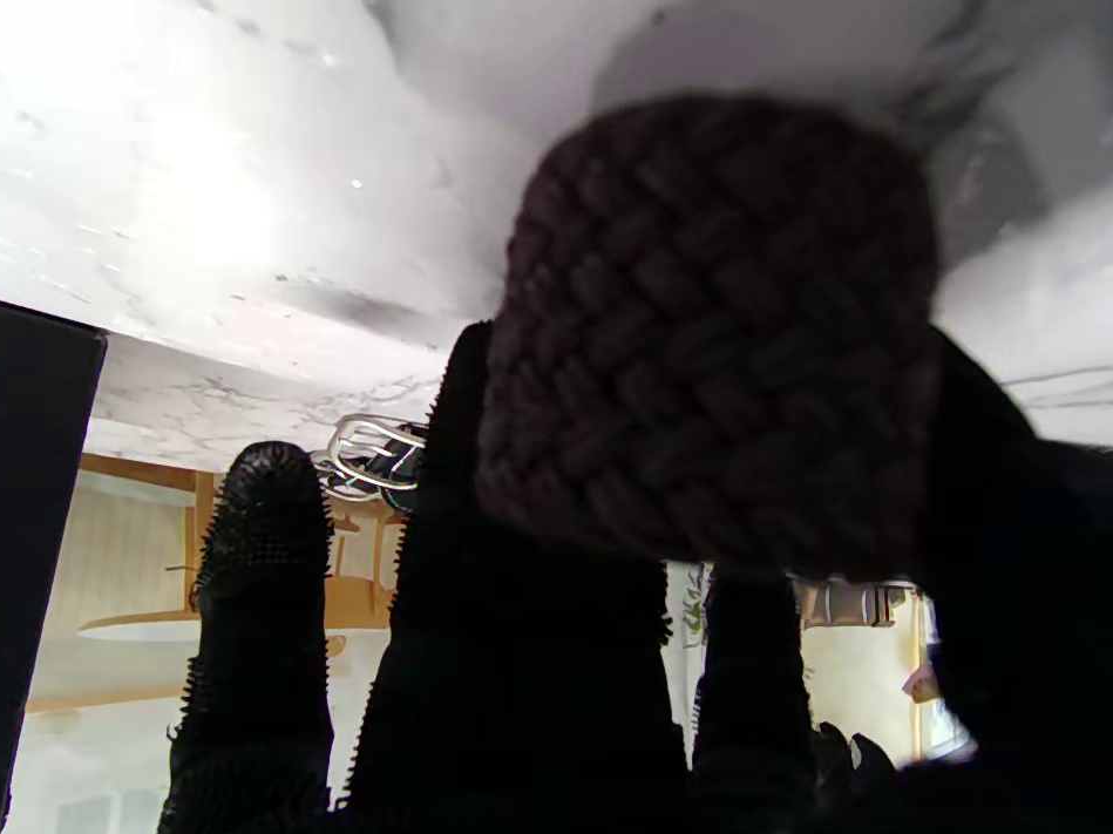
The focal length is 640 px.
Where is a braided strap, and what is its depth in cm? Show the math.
Position in the image: (713, 356)
Edge pixels: (689, 560), (744, 99)
Size in the image = sqrt((744 - 689)^2 + (560 - 99)^2) = 464 px
True size: about 4.7 cm
Depth = focal length * true size / size in the image = 640 * 4.7 / 464 = 6.5 cm
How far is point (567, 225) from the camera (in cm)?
7.2
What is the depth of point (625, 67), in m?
0.06
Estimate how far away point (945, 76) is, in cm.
6.1
